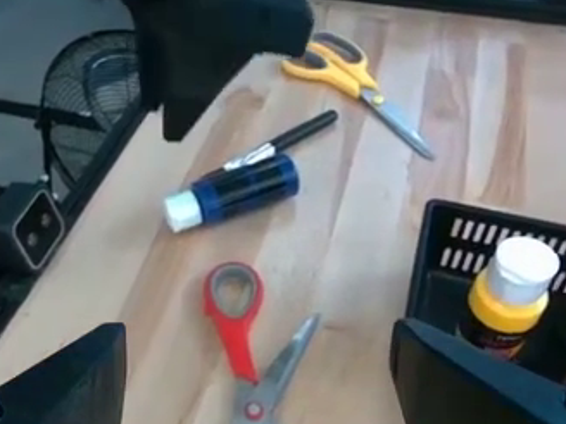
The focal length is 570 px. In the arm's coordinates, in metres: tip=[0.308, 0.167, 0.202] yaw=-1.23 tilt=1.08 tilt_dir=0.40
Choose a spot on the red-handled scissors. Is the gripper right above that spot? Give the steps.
Red-handled scissors: pixel (232, 311)
Where the gripper would land: below the image
Offset right in the image ~ -0.025 m
Offset up in the image ~ 0.157 m
Image right, in the arm's axes = (cos(yaw), sin(yaw)) = (cos(-1.23), sin(-1.23)) = (0.334, -0.942)
Image up, in the arm's axes = (-sin(yaw), cos(yaw)) = (0.942, 0.334)
Move = offset right * image right + offset up * image up = -0.025 * (0.334, -0.942) + 0.157 * (0.942, 0.334) = (0.140, 0.076) m
Target = tip + move = (0.308, 0.167) + (0.140, 0.076) = (0.448, 0.243) m
Length of the move = sqrt(0.140**2 + 0.076**2) = 0.159 m
Lined up (within 0.02 m)? 0.159 >= 0.02, so no
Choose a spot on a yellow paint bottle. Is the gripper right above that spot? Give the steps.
Yellow paint bottle: pixel (508, 295)
Where the gripper would land: below the image
Offset right in the image ~ 0.110 m
Offset up in the image ~ 0.102 m
Image right, in the arm's axes = (cos(yaw), sin(yaw)) = (cos(-1.23), sin(-1.23)) = (0.334, -0.942)
Image up, in the arm's axes = (-sin(yaw), cos(yaw)) = (0.942, 0.334)
Move = offset right * image right + offset up * image up = 0.110 * (0.334, -0.942) + 0.102 * (0.942, 0.334) = (0.133, -0.070) m
Target = tip + move = (0.308, 0.167) + (0.133, -0.070) = (0.441, 0.097) m
Length of the move = sqrt(0.133**2 + (-0.070)**2) = 0.150 m
Lined up (within 0.02 m)? 0.150 >= 0.02, so no
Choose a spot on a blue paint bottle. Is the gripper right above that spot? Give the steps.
Blue paint bottle: pixel (232, 192)
Where the gripper would land: below the image
Offset right in the image ~ -0.021 m
Offset up in the image ~ 0.239 m
Image right, in the arm's axes = (cos(yaw), sin(yaw)) = (cos(-1.23), sin(-1.23)) = (0.334, -0.942)
Image up, in the arm's axes = (-sin(yaw), cos(yaw)) = (0.942, 0.334)
Move = offset right * image right + offset up * image up = -0.021 * (0.334, -0.942) + 0.239 * (0.942, 0.334) = (0.218, 0.100) m
Target = tip + move = (0.308, 0.167) + (0.218, 0.100) = (0.526, 0.267) m
Length of the move = sqrt(0.218**2 + 0.100**2) = 0.240 m
Lined up (within 0.02 m)? 0.240 >= 0.02, so no
